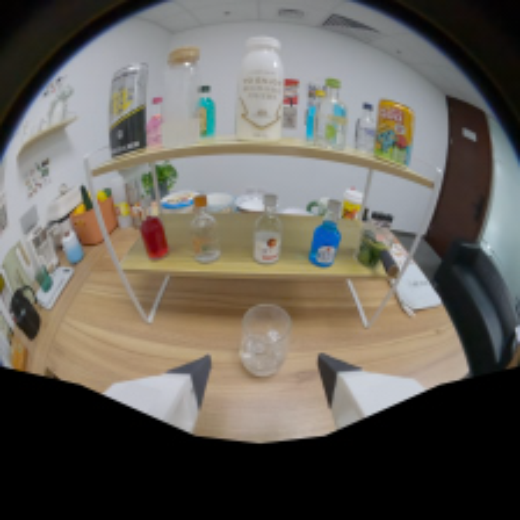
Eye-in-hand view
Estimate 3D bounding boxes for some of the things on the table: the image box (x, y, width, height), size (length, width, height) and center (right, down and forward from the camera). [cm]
clear drinking glass: [239, 304, 53, 72], [6.9, 6.8, 13.2], [0.6, 13.3, 28.5] cm

